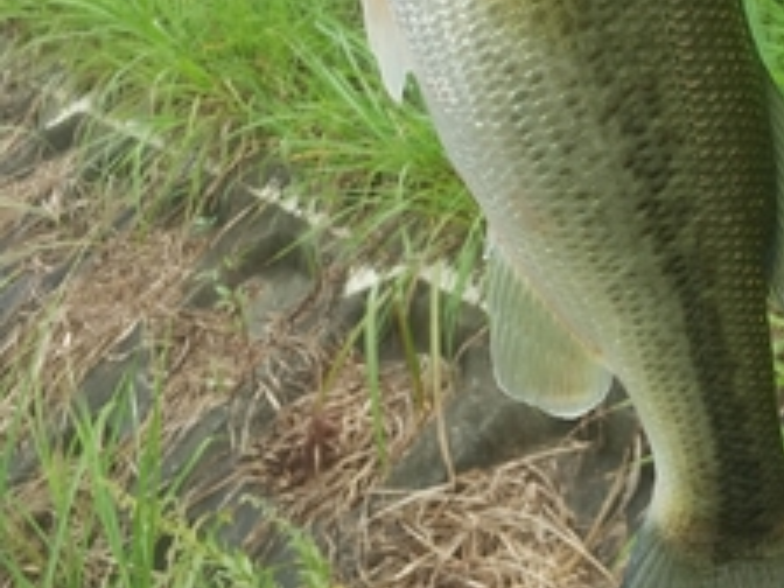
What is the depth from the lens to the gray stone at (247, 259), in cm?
52.9
